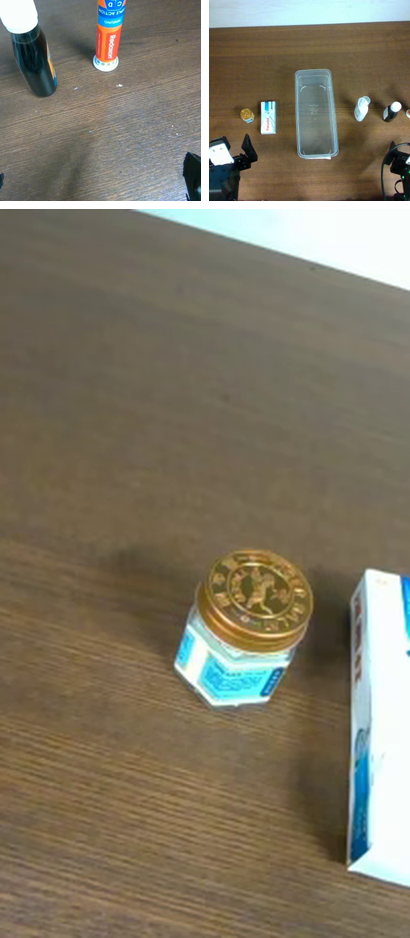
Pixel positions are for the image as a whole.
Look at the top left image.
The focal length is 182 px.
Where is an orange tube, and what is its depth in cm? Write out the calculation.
Position in the image: (109, 33)
Edges: (97, 34), (120, 36)
Size in the image = sqrt((120 - 97)^2 + (36 - 34)^2) = 23 px
Real size: about 2.7 cm
Distance from the camera = focal length * real size / size in the image = 182 * 2.7 / 23 = 21.4 cm
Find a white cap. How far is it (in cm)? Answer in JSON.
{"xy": [18, 15], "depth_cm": 14.1}
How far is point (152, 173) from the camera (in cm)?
17.8
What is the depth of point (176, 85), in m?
0.230
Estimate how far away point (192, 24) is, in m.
0.288
